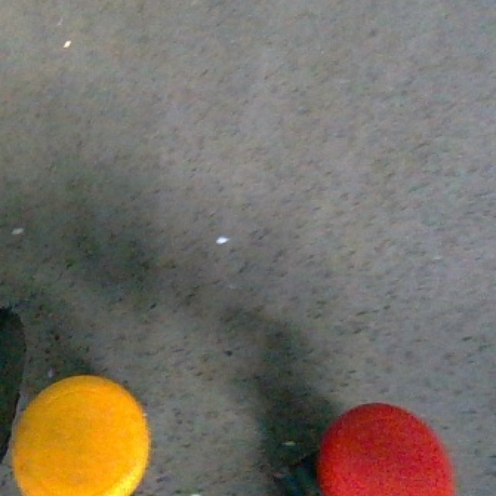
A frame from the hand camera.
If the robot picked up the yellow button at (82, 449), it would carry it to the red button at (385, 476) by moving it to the right in the frame.
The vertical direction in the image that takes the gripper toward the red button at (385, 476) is down.
